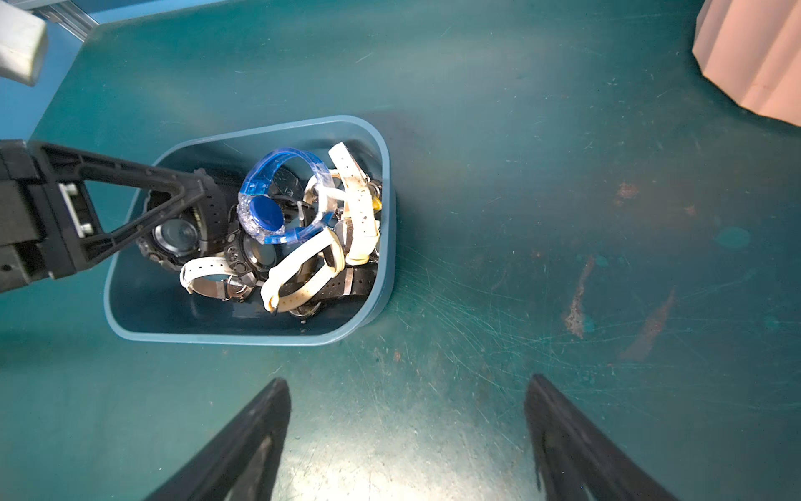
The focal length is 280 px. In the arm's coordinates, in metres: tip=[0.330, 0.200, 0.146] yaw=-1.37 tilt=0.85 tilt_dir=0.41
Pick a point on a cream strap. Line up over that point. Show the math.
Cream strap: at (282, 272)
Going straight down, the gripper lands at: (439, 378)
Error right in the image ≈ -0.111 m
Error up in the image ≈ 0.068 m
Image right, in the arm's axes = (cos(yaw), sin(yaw)) = (cos(-1.37), sin(-1.37)) = (0.199, -0.980)
Image up, in the arm's axes = (-sin(yaw), cos(yaw)) = (0.980, 0.199)
Move = error right × image right + error up × image up = -0.111 × (0.199, -0.980) + 0.068 × (0.980, 0.199) = (0.045, 0.122) m
New position = tip + move = (0.330, 0.200) + (0.045, 0.122) = (0.375, 0.322) m
Length of the move = √(0.045² + 0.122²) = 0.130 m
Lined up to begin with (within 0.02 m)? 0.130 ≥ 0.02, so no
